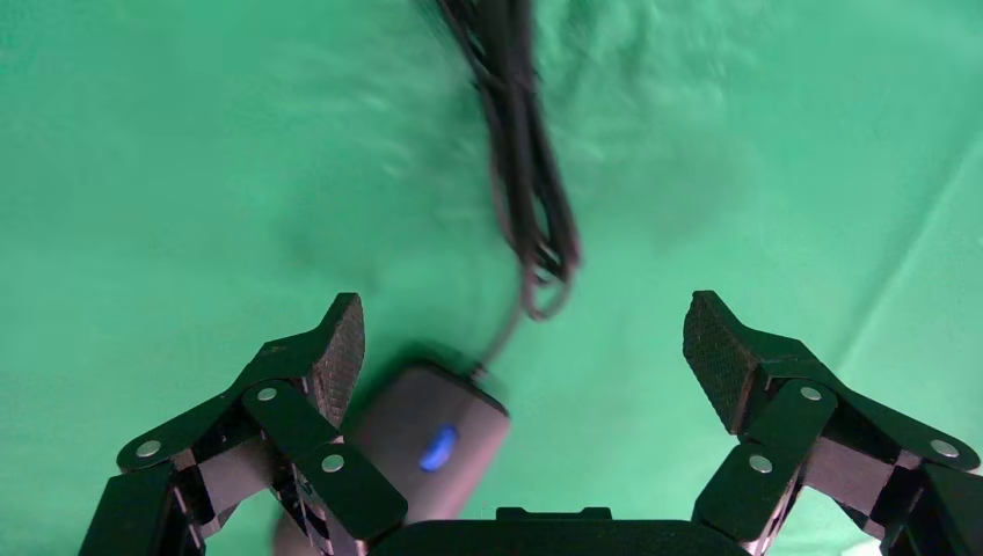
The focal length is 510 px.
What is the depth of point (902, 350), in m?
0.23
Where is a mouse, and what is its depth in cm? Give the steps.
Pixel: (428, 433)
Endpoints: (372, 398), (478, 483)
Apparent span = sqrt((478 - 372)^2 + (483 - 398)^2) = 136 px
Physical span: about 5.2 cm
Depth = focal length * physical span / apparent span = 510 * 5.2 / 136 = 19.5 cm
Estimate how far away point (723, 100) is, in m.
0.17
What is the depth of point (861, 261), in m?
0.20
